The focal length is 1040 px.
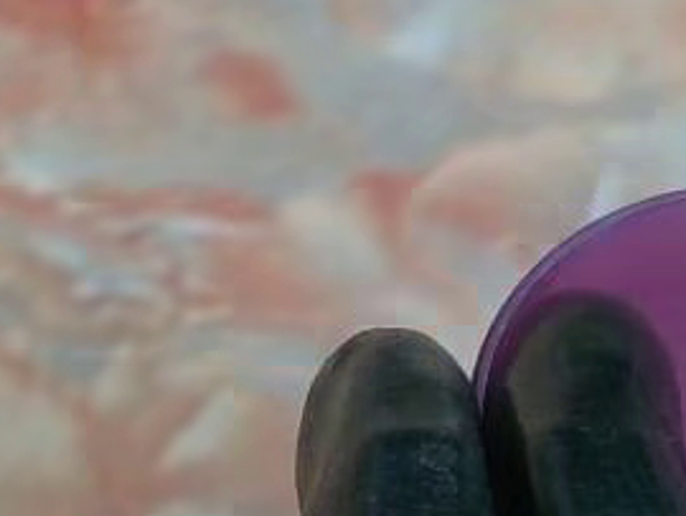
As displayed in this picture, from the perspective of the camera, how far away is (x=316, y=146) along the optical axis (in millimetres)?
253

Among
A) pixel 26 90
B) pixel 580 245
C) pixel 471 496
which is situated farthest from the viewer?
pixel 26 90

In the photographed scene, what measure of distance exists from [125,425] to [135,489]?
14mm

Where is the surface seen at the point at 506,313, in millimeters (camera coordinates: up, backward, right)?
(-6, -113, 18)

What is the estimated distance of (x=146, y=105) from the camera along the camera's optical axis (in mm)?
255

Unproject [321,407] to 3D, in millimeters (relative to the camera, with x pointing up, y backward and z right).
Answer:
(-14, -98, -2)

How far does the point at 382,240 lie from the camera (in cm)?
23.8

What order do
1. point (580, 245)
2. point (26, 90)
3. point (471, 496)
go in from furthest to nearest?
point (26, 90) → point (580, 245) → point (471, 496)

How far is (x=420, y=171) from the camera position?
252 mm

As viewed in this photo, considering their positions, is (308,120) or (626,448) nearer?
(626,448)

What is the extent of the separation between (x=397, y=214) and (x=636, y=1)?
0.114 metres

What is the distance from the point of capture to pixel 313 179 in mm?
246

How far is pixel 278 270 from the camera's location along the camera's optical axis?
229 millimetres

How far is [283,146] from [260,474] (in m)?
0.086

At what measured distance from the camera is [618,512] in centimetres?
6.5

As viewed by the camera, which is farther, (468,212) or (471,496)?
(468,212)

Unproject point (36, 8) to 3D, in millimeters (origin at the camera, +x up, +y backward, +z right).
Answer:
(62, -271, -77)

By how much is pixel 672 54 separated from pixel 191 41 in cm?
13.2

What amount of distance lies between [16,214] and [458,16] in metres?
0.131

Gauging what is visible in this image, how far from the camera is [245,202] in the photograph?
24.0 cm

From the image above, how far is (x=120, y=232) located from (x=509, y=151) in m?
0.097

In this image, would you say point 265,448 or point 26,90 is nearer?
point 265,448

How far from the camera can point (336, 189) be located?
0.245 m
